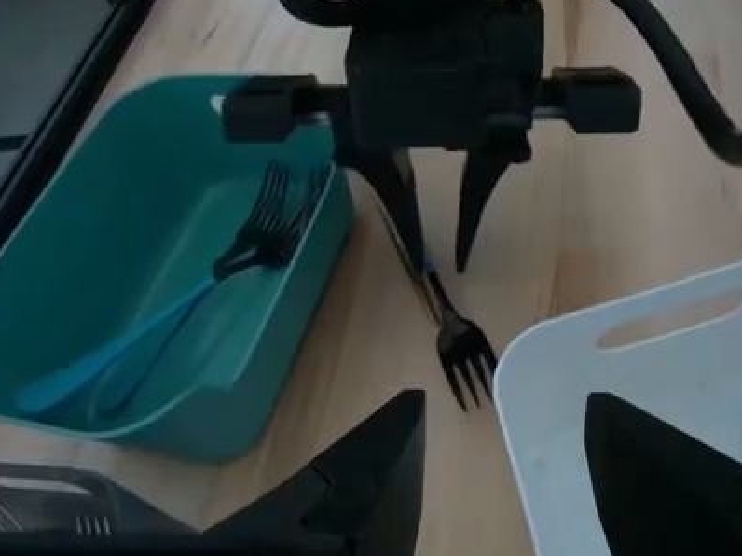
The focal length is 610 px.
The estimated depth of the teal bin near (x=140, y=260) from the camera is 14.7 inches.
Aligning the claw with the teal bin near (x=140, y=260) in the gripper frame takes 8.3 inches left and 1.4 inches down.
